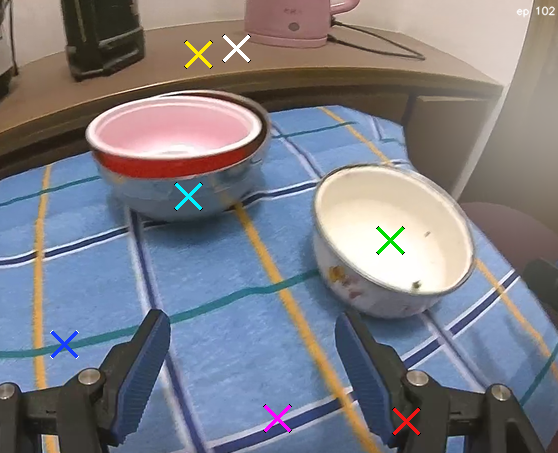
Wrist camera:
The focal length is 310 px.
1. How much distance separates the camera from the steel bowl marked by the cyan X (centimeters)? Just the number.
17.3
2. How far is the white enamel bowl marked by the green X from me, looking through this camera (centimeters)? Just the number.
21.4
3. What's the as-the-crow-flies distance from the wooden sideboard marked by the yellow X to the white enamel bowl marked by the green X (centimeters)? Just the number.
35.0
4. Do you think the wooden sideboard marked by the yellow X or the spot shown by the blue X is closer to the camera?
spot shown by the blue X
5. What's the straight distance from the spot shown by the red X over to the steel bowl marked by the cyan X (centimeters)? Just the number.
15.4
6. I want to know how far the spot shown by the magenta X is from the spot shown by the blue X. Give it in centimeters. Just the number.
12.9
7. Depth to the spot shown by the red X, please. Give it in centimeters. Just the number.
6.3
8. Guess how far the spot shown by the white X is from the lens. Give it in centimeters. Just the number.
39.7
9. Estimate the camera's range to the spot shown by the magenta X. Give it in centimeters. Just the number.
13.3
